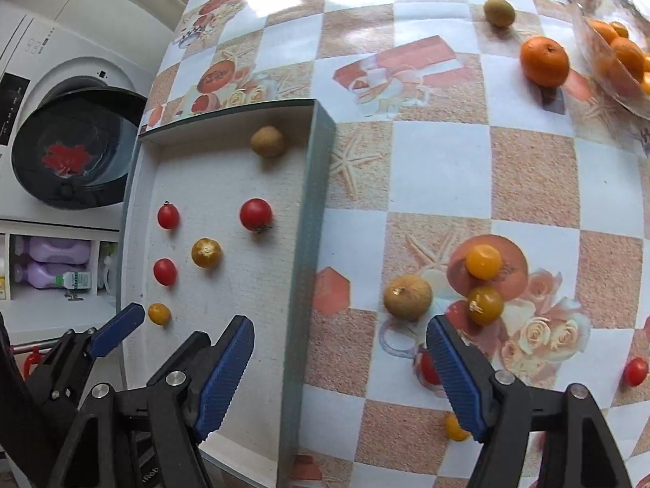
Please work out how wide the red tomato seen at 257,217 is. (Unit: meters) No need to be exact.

0.02 meters

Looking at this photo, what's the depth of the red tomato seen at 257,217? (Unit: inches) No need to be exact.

7 inches

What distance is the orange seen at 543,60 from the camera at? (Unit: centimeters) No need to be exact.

12 centimeters

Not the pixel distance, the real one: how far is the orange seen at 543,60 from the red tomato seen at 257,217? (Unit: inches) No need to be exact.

9 inches

